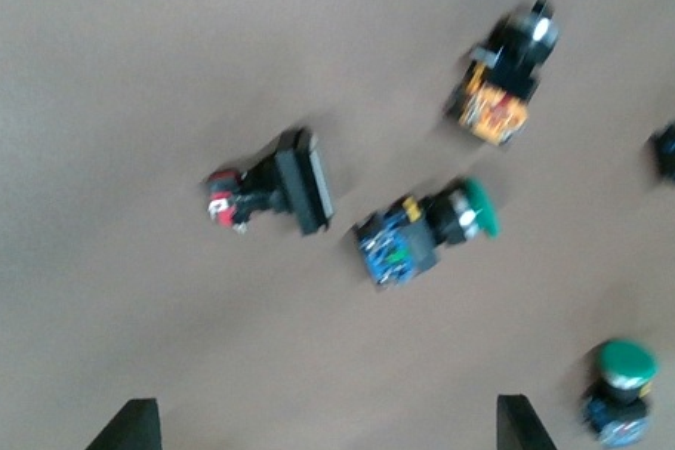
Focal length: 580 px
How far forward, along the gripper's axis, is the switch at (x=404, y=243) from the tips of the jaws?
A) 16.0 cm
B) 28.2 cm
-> A) 16.0 cm
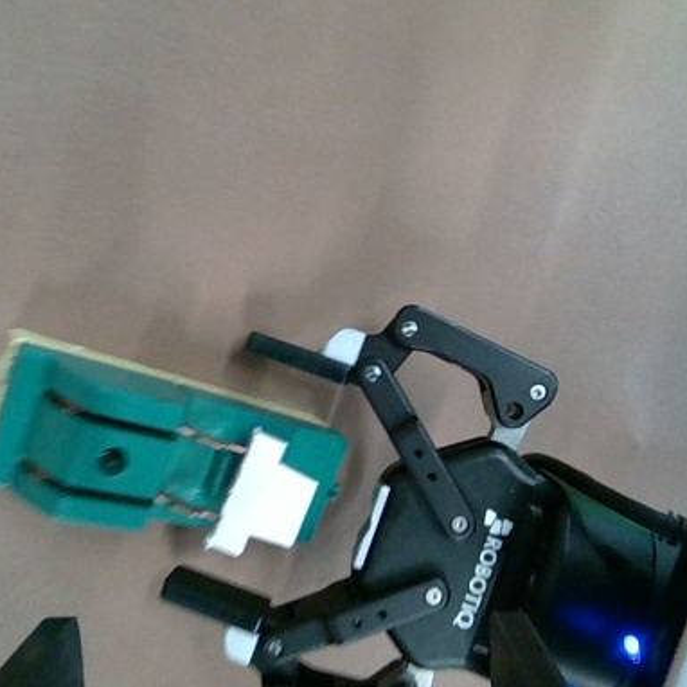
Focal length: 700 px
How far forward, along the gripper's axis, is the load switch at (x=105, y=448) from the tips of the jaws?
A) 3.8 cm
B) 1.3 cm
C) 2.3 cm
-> A) 3.8 cm
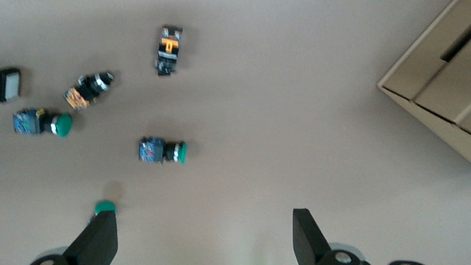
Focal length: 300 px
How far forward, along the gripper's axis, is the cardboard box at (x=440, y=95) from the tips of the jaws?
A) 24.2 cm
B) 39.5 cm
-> A) 24.2 cm
